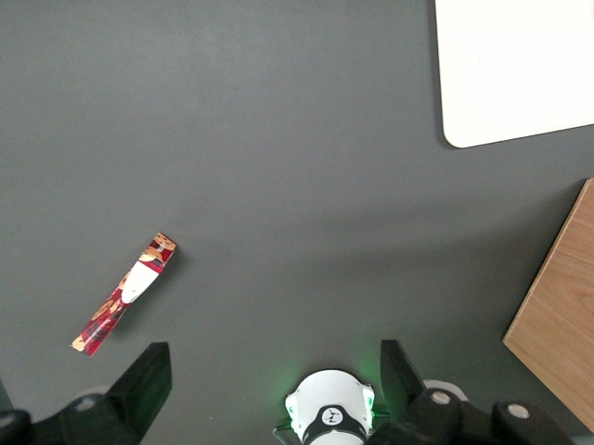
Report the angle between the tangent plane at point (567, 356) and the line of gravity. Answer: 1°
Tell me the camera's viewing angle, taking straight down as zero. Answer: 17°
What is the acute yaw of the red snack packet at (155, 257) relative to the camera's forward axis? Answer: 42°
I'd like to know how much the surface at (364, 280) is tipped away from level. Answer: 0°
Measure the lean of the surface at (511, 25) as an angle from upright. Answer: 90°
